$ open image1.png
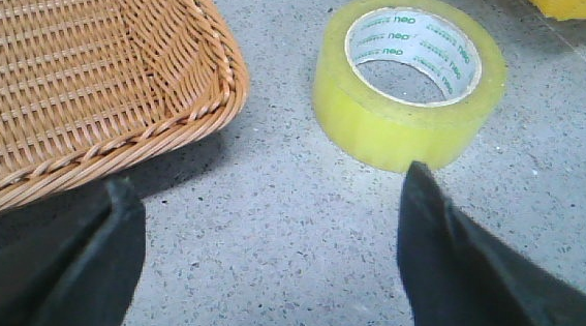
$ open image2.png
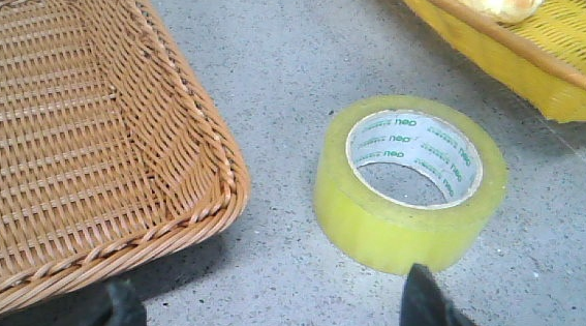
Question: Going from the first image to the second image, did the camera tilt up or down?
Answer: Up

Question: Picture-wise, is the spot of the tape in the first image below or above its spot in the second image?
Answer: Above

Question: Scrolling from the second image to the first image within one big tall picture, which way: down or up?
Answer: Down

